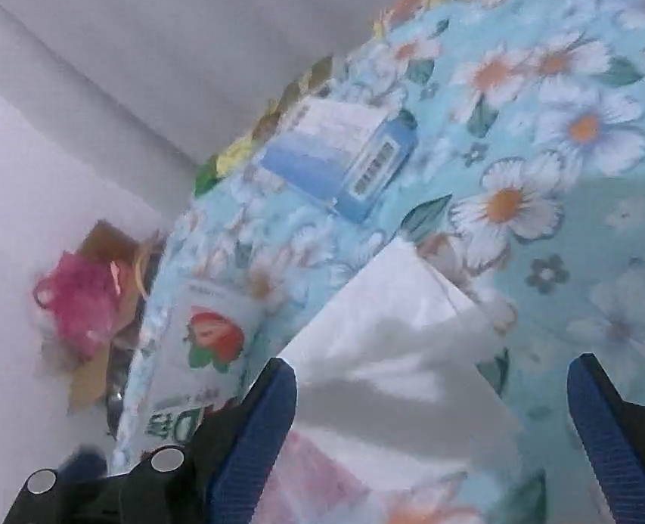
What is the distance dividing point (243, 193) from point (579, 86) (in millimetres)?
313

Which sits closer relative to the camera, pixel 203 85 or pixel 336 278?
pixel 336 278

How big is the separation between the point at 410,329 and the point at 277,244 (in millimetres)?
161

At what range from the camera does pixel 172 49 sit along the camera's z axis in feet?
3.706

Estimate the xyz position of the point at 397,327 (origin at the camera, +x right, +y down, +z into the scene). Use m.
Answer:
(0.035, 0.031, 0.221)

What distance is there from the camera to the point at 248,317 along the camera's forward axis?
1.015 feet

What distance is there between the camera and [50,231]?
125.6cm

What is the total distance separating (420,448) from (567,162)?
0.488 feet

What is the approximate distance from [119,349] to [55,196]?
0.500 metres

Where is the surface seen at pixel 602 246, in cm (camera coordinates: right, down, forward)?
(11.1, -0.6, 16.5)

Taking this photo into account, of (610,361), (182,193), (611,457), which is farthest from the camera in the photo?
(182,193)

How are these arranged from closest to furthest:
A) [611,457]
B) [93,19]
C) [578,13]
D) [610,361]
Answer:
[611,457] → [610,361] → [578,13] → [93,19]

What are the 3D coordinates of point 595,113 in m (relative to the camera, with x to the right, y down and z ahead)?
(0.133, -0.076, 0.198)

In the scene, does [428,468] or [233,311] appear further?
[233,311]

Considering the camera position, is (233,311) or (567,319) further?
(233,311)

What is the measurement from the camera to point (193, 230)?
498 mm

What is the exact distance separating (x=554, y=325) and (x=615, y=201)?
0.200 ft

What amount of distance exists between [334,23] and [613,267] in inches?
41.61

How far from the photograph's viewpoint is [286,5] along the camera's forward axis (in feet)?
3.318

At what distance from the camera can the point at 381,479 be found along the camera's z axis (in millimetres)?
191

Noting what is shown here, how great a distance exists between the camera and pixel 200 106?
1.270 metres

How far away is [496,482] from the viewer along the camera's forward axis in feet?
0.503

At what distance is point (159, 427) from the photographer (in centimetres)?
26.6
